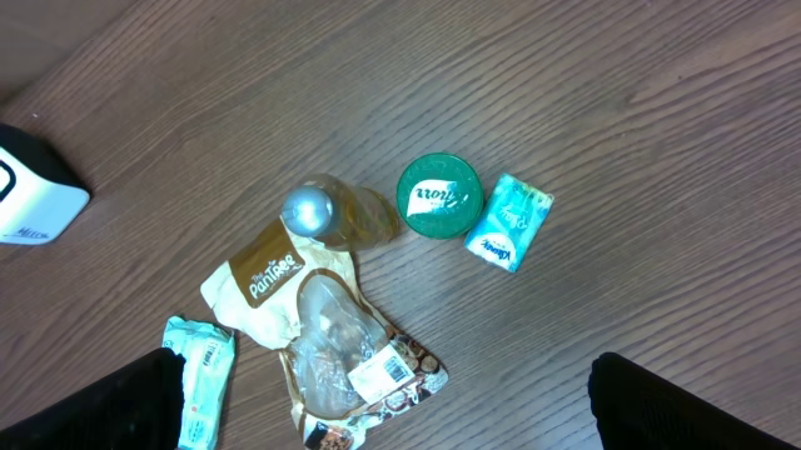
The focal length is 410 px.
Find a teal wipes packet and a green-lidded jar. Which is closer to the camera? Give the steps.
Teal wipes packet: at (502, 233), depth ~ 35.2 cm
Green-lidded jar: at (441, 194), depth ~ 29.9 cm
Comparison: 29.9 < 35.2
Answer: green-lidded jar
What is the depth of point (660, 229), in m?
0.353
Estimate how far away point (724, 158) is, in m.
0.344
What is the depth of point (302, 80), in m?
0.415
